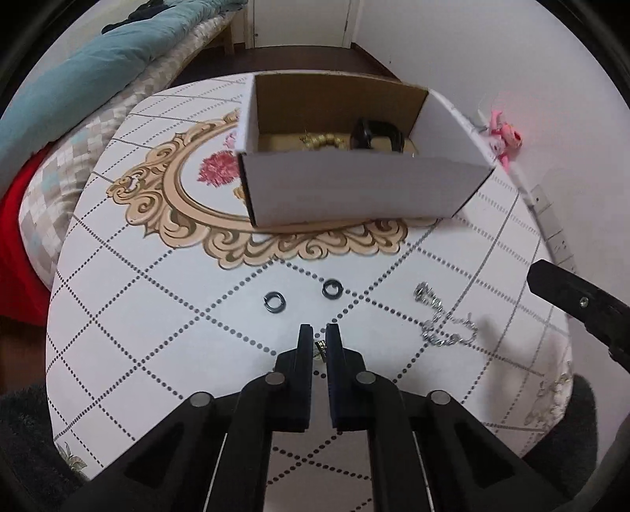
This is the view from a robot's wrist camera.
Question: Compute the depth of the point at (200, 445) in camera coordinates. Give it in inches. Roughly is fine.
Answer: That's 2 inches.

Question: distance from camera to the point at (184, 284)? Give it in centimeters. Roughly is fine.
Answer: 15 centimeters, roughly.

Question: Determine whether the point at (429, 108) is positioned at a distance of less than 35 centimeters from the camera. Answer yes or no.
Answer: Yes

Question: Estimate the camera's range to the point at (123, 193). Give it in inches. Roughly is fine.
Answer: The point at (123, 193) sits about 7 inches away.

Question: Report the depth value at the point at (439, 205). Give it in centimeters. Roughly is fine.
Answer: Around 18 centimeters.

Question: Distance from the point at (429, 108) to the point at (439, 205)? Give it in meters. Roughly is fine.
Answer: Roughly 0.11 meters in a straight line.

